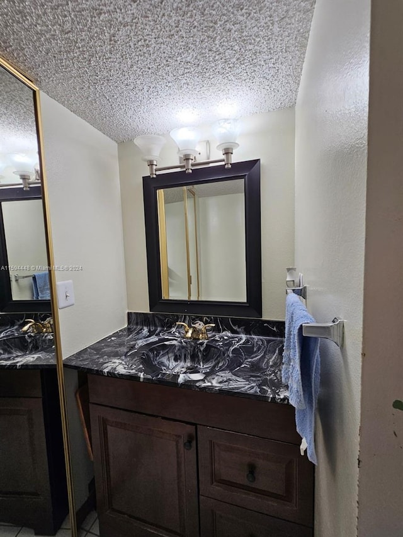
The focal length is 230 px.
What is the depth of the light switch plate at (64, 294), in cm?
108.7
